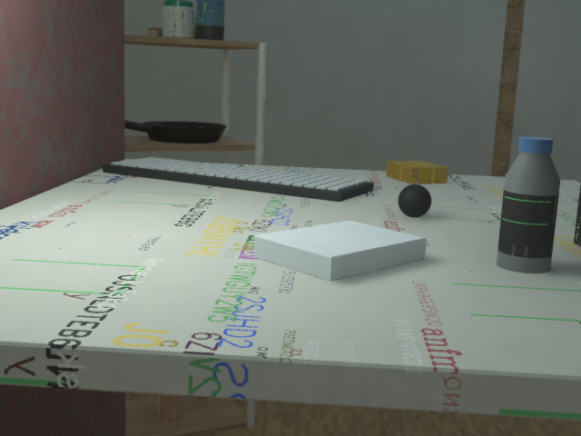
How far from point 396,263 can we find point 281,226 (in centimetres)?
19.7

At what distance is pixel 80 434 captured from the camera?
4.117 ft

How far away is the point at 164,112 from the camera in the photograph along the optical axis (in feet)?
16.159

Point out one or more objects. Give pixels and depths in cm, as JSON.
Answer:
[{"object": "ball", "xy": [414, 201], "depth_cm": 92.6}]

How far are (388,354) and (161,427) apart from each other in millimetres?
1807

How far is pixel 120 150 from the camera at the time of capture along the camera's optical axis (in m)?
1.407

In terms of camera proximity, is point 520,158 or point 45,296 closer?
point 45,296

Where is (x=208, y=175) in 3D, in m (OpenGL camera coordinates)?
(-0.128, 0.066, -1.147)

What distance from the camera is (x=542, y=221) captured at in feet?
2.249

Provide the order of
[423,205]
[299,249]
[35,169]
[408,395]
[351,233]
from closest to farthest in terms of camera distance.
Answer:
[408,395], [299,249], [351,233], [423,205], [35,169]

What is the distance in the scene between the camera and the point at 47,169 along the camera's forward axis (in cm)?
104.9

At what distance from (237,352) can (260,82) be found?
1.601 metres

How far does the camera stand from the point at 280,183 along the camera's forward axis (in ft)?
3.590

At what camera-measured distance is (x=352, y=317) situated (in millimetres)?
548

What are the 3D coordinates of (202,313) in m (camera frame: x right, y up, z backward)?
(-0.065, -0.071, -0.542)

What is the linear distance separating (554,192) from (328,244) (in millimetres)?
216

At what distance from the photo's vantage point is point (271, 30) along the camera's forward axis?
4586mm
